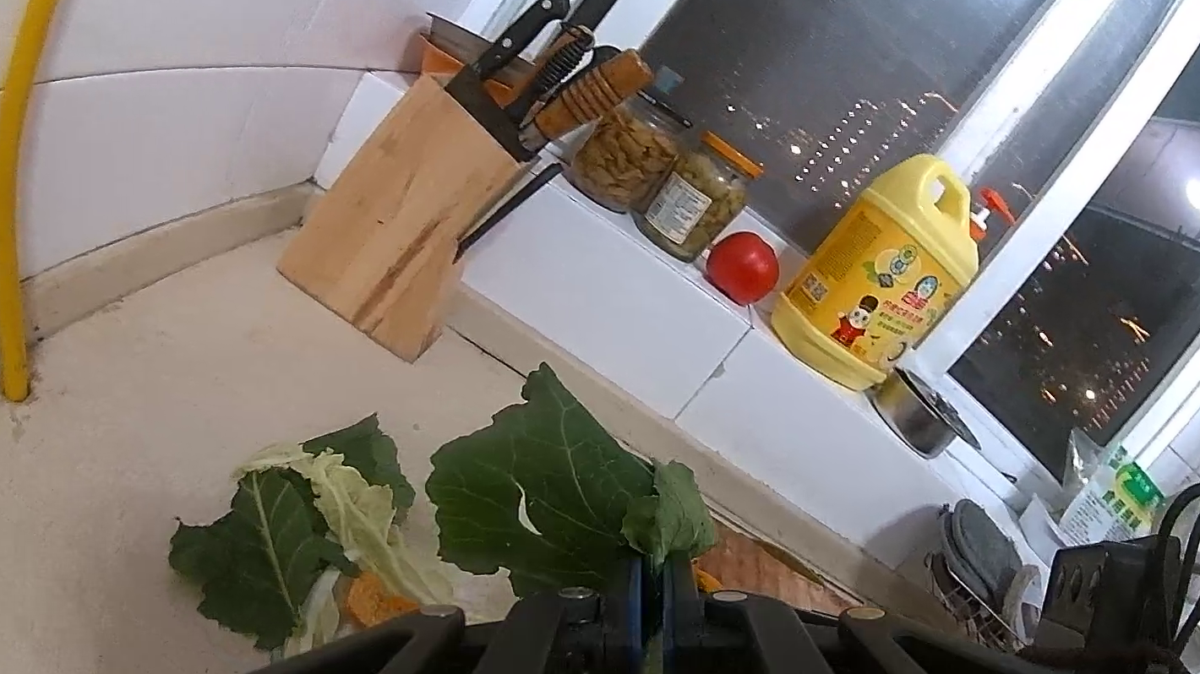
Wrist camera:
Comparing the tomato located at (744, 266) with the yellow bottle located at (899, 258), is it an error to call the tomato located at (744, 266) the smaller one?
no
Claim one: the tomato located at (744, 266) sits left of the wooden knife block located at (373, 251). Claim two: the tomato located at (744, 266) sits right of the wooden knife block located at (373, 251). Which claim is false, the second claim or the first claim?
the first claim
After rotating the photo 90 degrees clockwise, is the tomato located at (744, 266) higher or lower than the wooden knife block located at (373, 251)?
lower
